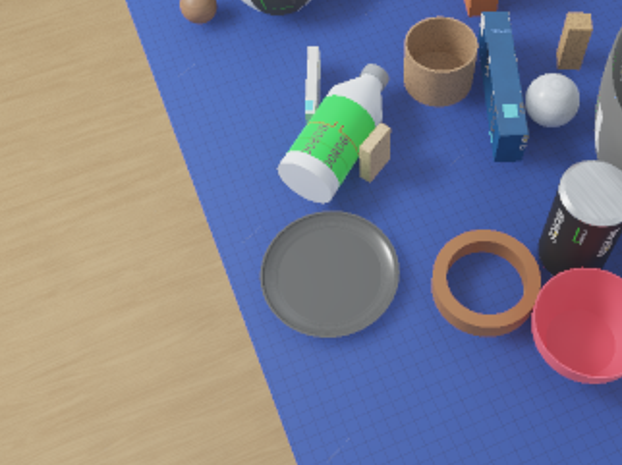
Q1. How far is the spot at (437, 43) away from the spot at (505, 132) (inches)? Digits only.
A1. 6

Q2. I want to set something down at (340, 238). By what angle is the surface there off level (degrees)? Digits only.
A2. 1

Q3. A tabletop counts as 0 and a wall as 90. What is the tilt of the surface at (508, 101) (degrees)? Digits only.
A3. 0

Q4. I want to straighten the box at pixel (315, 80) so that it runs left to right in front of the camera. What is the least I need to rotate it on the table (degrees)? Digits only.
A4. 88

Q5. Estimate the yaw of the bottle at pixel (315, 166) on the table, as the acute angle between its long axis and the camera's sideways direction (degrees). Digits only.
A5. 60

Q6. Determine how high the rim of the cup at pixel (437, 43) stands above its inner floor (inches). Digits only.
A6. 2

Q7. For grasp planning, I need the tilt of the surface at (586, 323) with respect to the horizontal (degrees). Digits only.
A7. 1

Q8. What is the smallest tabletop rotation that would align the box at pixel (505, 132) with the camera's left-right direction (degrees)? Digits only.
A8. 90

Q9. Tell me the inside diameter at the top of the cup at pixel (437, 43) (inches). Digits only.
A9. 3

